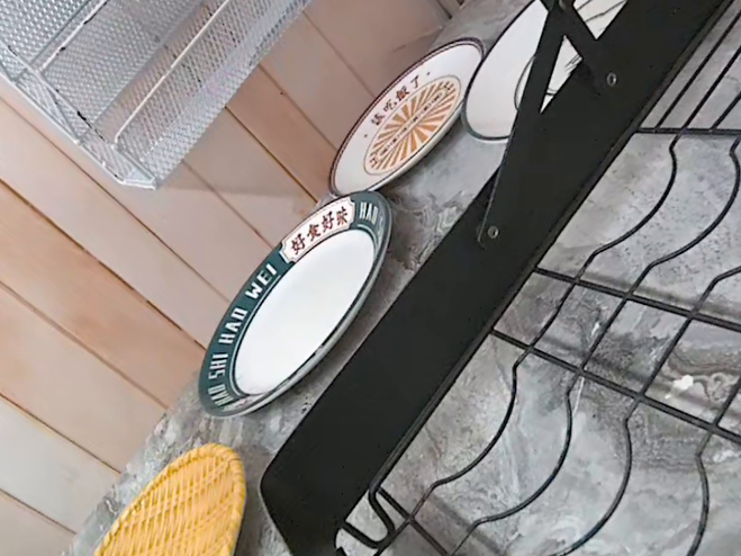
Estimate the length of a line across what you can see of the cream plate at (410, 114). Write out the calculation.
True span ~ 18.0 cm
Edges: (335, 192), (481, 46)
Span in the image = sqrt((481 - 335)**2 + (192 - 46)**2) = 206 px
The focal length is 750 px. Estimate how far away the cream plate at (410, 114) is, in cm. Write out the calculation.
Depth = focal length * true span / span in the image = 750 * 18.0 / 206 = 65.5 cm
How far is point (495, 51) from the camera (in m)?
0.603
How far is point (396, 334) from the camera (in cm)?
34.9
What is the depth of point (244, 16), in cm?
63.2
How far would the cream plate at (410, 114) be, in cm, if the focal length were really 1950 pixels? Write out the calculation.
Depth = focal length * true span / span in the image = 1950 * 18.0 / 206 = 170.4 cm
